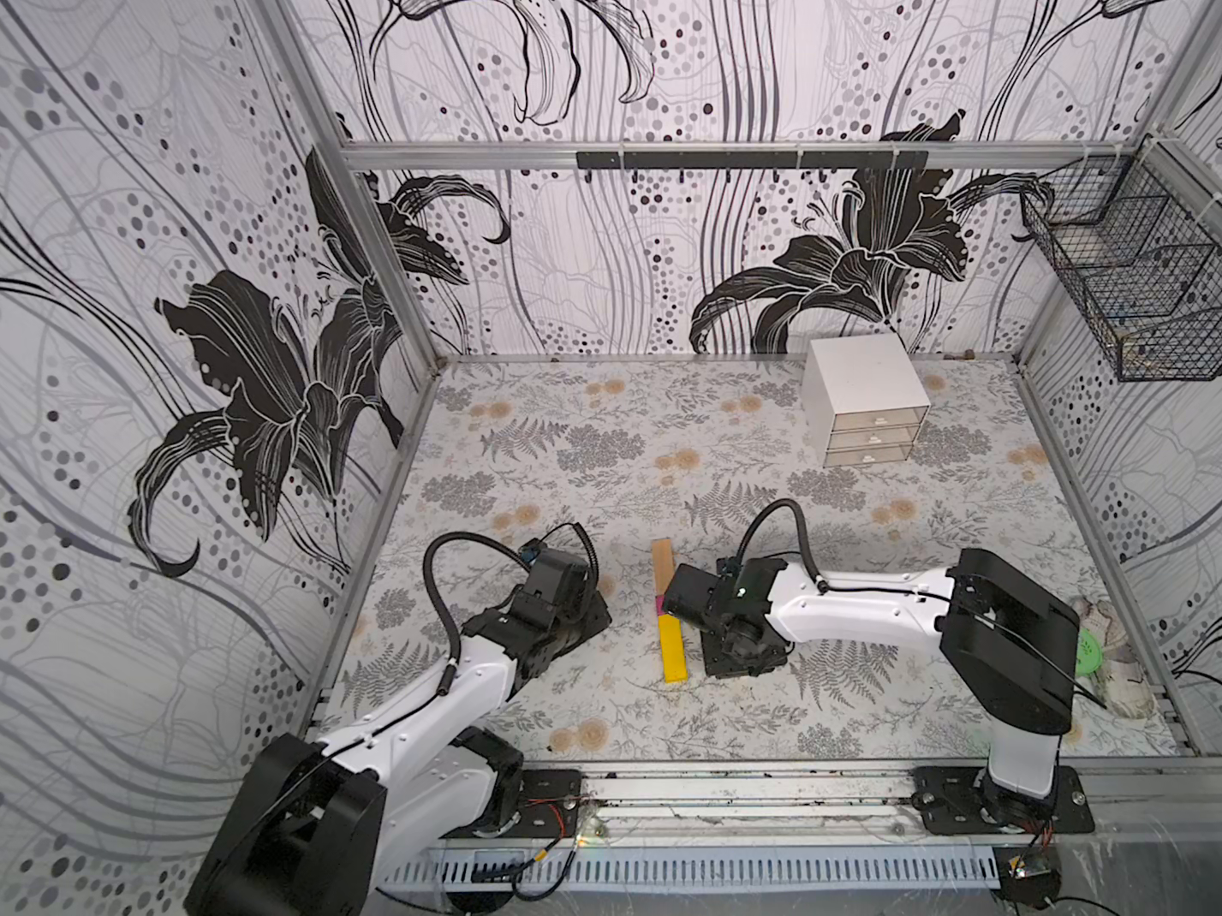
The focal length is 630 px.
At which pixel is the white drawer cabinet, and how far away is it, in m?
(866, 399), 0.981 m
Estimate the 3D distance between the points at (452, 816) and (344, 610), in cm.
49.8
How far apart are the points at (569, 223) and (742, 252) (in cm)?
30.0
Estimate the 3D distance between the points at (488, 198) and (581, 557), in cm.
62.7
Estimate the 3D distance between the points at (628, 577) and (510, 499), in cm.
24.7
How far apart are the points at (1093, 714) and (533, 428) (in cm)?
94.8
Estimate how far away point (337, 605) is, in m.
0.973
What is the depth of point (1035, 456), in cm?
108.9
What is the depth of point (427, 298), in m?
1.161
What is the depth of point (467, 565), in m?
0.960
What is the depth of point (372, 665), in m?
0.867
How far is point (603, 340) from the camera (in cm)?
124.7
